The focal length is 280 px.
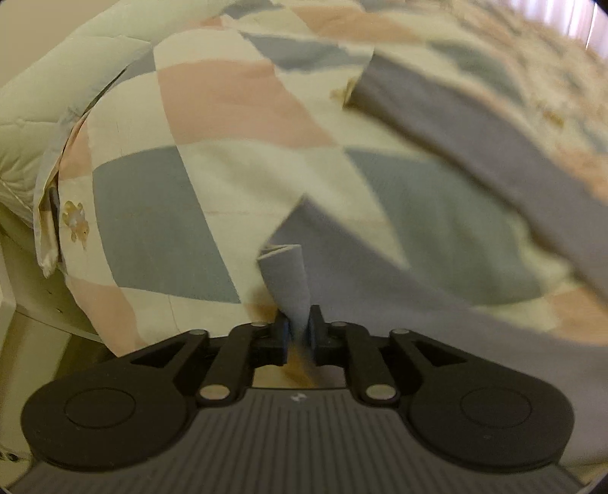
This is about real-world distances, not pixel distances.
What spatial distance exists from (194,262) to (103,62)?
392mm

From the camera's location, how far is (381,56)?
0.835 feet

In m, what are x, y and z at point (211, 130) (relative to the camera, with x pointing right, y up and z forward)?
(-0.074, 0.094, 0.219)

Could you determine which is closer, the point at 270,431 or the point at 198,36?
the point at 270,431

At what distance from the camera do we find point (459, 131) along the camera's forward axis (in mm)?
217

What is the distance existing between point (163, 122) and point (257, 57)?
0.13 m

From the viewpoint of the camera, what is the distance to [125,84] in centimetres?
26.0

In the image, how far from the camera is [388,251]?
19.5cm

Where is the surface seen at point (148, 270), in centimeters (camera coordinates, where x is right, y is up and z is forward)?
(-12.3, -2.4, 20.6)

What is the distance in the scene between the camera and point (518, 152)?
0.712 feet

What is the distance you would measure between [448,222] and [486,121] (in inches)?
5.54

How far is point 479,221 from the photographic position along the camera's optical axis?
19.8cm

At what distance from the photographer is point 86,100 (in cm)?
28.2

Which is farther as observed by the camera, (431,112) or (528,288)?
(431,112)

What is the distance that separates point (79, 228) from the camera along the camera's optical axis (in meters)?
0.25

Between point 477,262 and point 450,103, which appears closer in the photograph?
point 477,262

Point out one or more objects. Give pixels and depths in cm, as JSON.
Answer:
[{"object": "grey garment", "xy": [475, 133], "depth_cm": 22.0}, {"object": "checked quilt", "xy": [152, 213], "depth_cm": 21.0}]

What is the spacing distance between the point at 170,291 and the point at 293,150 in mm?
144
